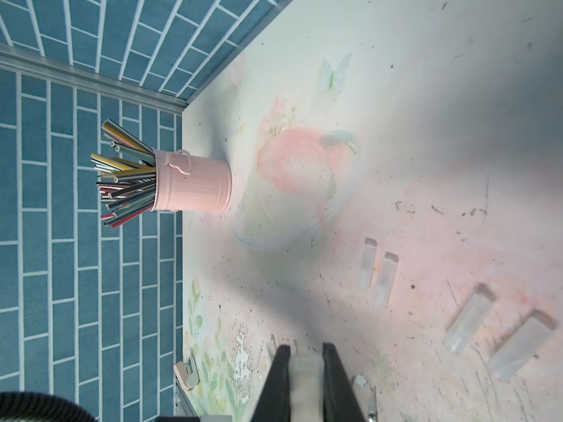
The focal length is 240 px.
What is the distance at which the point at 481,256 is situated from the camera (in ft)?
0.488

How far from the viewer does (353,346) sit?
22.7cm

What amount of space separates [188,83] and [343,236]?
54.0cm

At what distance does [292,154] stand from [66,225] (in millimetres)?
555

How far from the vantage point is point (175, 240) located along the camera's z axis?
2.283ft

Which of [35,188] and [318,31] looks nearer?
[318,31]

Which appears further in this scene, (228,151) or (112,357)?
(112,357)

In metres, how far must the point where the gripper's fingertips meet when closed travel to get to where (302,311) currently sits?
0.204

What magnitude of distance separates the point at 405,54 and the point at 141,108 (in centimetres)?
65.2

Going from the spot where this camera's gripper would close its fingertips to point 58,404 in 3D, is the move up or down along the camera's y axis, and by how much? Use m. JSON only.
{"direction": "down", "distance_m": 0.017}

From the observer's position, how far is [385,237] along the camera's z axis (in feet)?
0.665

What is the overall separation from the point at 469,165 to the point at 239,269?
13.70 inches

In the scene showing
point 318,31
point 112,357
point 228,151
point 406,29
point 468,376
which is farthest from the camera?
point 112,357

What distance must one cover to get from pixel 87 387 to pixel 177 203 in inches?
20.61

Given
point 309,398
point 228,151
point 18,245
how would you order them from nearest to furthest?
1. point 309,398
2. point 228,151
3. point 18,245

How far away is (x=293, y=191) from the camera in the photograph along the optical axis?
0.299m

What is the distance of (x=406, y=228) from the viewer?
0.189 m

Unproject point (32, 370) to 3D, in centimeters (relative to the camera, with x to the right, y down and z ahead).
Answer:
(-51.7, 31.1, 52.9)

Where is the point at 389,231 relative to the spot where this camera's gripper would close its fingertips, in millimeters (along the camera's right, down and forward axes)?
(86, -37, 107)

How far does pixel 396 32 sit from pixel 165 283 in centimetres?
71.9

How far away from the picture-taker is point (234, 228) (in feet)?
1.397

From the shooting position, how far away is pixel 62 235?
1.824 feet

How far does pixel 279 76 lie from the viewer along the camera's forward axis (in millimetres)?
327

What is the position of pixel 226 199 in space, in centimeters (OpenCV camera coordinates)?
(-9.6, -1.7, 43.6)

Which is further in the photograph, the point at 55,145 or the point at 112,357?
the point at 112,357

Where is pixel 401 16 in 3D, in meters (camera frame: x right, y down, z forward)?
(0.101, -0.152, 0.197)

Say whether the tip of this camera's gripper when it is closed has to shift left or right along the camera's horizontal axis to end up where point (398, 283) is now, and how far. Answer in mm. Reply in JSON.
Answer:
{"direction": "right", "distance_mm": 91}
